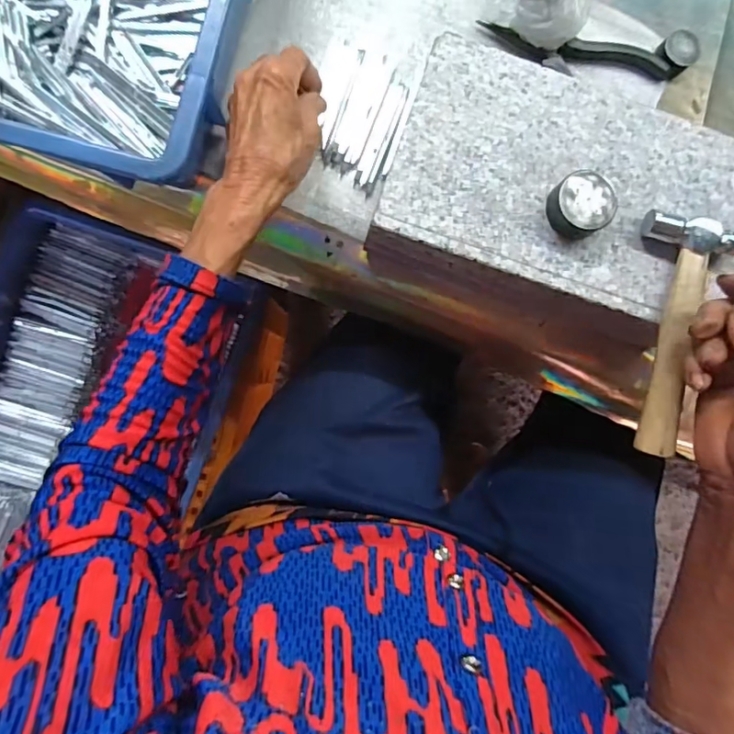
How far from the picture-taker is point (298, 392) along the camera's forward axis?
0.495 meters

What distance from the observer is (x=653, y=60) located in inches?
16.00

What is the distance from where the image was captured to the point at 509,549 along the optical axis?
16.76 inches

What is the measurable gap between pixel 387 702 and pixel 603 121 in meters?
0.356

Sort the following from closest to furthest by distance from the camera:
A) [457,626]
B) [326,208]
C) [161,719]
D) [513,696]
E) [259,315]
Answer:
1. [161,719]
2. [513,696]
3. [457,626]
4. [326,208]
5. [259,315]

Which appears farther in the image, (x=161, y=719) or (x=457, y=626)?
(x=457, y=626)

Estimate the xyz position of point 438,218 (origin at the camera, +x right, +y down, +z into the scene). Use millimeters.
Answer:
(46, -95, 324)

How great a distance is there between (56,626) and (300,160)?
26.8 centimetres

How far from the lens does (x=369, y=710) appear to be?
243 millimetres

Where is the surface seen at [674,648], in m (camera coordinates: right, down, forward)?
(0.193, 0.174, 0.329)

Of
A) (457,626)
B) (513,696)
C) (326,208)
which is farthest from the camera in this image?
(326,208)

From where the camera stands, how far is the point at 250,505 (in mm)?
419

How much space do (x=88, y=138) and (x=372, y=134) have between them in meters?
0.203

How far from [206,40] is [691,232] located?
12.85 inches

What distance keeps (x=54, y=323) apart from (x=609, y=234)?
23.38 inches

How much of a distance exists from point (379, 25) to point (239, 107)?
167mm

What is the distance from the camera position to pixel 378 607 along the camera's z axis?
304 millimetres

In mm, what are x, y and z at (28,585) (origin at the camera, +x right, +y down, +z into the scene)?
(-143, 92, 236)

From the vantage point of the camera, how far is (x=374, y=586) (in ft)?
1.047

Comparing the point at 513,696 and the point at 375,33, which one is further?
the point at 375,33

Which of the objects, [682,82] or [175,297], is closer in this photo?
[175,297]

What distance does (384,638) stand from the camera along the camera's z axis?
283 mm

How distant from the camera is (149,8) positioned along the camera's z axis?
37.8 centimetres
